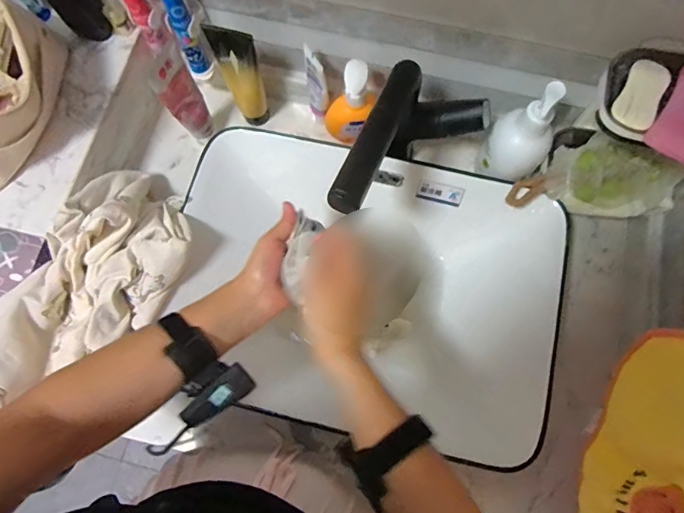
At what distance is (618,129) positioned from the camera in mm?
392

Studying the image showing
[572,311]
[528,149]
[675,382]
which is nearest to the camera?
[675,382]

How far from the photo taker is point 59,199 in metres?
0.49

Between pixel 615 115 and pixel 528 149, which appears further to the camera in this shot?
pixel 528 149

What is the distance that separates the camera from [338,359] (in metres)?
0.37

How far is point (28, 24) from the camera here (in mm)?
448

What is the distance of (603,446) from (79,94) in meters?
0.67

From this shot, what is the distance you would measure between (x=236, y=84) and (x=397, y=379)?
424 mm

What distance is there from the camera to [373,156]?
15.17 inches

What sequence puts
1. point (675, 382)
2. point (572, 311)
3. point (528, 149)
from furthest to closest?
point (572, 311)
point (528, 149)
point (675, 382)

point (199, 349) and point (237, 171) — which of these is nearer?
point (199, 349)

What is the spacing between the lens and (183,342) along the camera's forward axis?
39.4cm

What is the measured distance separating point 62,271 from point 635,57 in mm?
612

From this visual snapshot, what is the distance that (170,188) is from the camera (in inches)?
23.26

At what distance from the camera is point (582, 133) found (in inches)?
20.71

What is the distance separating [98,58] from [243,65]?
0.18 metres

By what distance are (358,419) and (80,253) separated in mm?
360

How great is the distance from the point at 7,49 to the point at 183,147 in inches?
8.39

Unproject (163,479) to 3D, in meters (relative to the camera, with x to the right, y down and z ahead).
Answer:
(-0.179, 0.223, 0.444)

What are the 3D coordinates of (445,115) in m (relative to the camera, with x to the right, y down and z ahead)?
(0.115, -0.157, 0.492)

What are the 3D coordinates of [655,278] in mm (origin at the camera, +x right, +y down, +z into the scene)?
(359, 25, 503)

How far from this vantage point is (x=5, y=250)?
19.74 inches

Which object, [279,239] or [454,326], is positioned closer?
[279,239]
